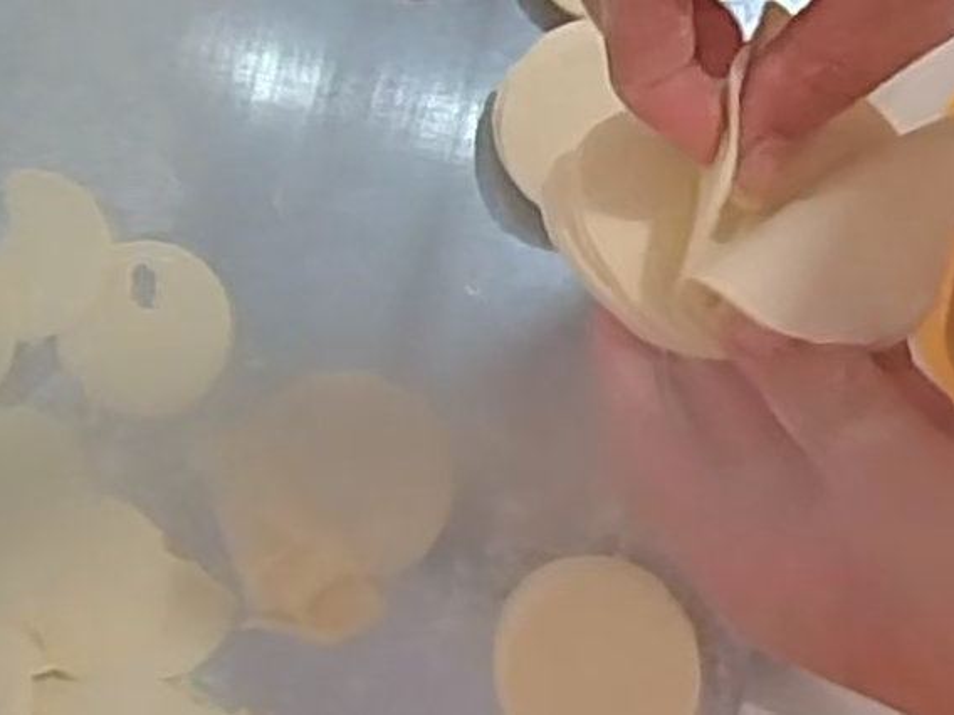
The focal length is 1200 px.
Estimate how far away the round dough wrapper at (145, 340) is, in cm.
57.7
